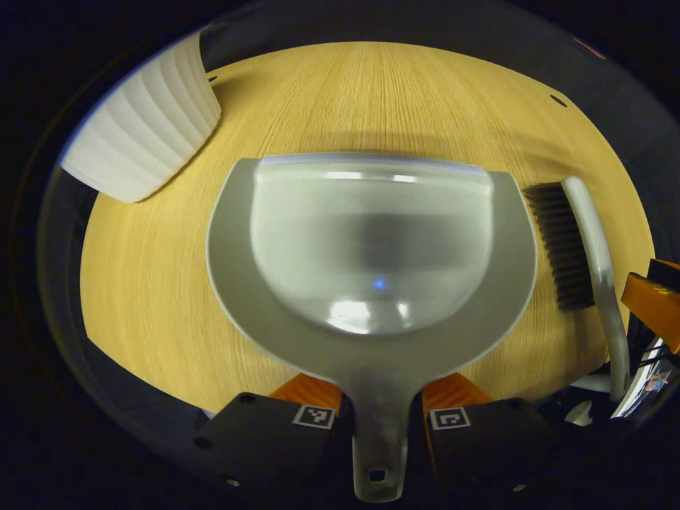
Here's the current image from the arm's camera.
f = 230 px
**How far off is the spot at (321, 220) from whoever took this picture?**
About 0.131 meters

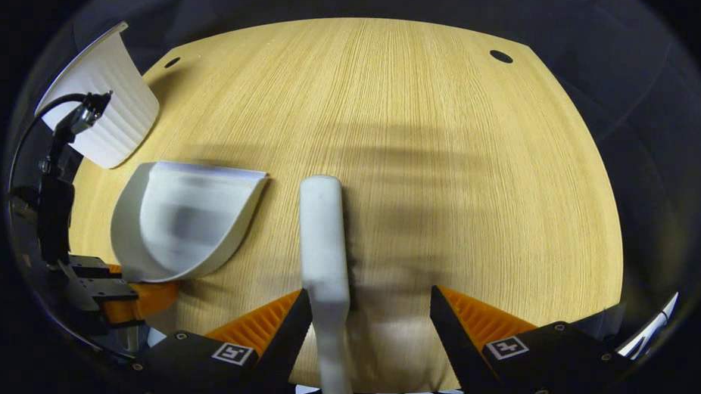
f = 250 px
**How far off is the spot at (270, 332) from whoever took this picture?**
About 0.095 meters

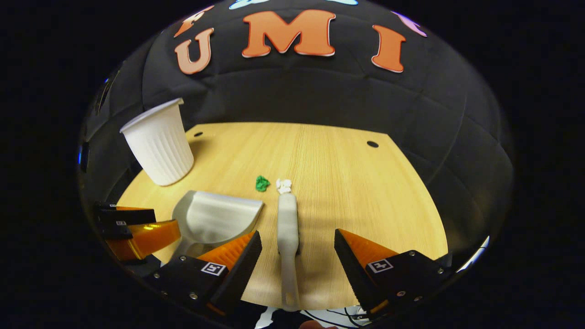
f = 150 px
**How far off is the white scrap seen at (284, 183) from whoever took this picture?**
About 0.334 meters

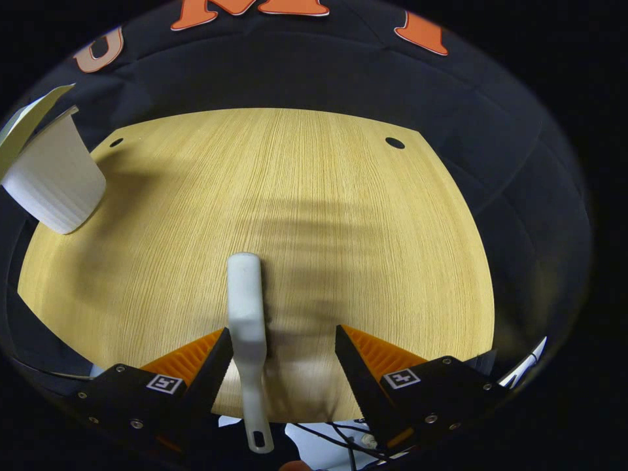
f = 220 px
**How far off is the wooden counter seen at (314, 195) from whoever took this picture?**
About 0.308 meters

